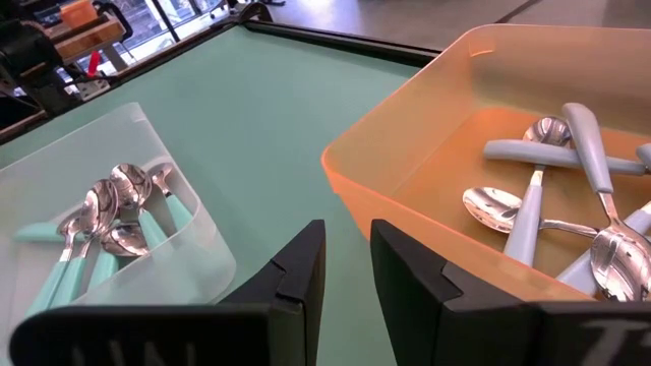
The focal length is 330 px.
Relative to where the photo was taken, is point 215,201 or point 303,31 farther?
point 303,31

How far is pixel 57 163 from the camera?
1.117 feet

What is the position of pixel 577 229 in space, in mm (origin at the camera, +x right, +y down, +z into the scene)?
(134, 25, 174)

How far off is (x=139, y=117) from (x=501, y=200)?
0.363m

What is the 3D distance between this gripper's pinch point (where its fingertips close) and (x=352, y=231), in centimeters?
12.1

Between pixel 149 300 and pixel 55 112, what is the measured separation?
56.5cm

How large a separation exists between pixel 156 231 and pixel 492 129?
28.3cm

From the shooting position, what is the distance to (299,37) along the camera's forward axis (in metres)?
0.548

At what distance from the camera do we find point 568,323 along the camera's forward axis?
35 millimetres

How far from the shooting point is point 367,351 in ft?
0.551

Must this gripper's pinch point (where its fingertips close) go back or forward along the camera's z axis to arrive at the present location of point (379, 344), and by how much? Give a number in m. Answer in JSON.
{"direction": "forward", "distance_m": 0.060}

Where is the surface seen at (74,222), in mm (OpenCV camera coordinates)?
(-234, 36, 304)

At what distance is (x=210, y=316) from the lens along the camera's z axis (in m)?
0.033

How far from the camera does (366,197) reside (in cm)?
18.0

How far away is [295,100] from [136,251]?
23.5cm

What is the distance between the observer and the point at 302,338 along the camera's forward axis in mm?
53

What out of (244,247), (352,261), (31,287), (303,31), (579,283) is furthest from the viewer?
(303,31)

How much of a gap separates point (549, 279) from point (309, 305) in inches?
3.92

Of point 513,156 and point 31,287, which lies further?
point 31,287

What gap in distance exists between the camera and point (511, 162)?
0.233m

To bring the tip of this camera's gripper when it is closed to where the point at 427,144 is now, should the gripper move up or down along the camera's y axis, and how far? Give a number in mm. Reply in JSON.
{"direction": "up", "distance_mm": 49}

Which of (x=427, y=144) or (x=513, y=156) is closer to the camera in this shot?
(x=513, y=156)

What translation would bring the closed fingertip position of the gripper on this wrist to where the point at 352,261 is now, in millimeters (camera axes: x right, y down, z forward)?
(6, 32, 102)

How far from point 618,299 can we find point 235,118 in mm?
381

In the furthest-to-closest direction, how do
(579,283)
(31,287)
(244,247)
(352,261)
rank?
(31,287) > (244,247) > (352,261) > (579,283)

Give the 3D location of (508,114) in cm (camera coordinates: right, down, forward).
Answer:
(15.1, -5.7, 27.1)

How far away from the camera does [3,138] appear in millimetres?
543
